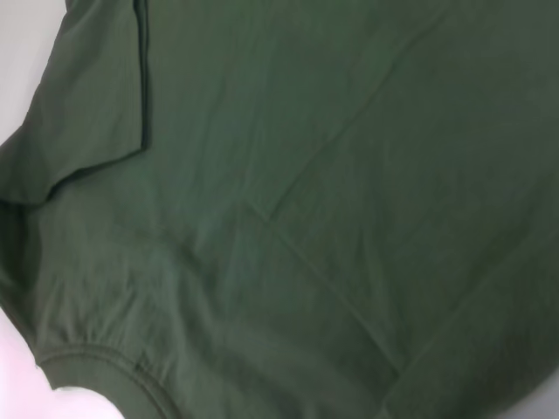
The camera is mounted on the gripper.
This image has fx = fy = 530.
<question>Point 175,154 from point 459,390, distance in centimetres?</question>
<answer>22.5</answer>
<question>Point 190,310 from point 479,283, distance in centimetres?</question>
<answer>16.0</answer>
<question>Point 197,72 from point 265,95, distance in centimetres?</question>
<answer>7.0</answer>
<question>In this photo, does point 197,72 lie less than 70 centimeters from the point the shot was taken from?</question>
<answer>yes</answer>
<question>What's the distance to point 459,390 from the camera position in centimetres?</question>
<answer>19.7</answer>
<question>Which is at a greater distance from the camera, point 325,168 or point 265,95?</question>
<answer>point 265,95</answer>
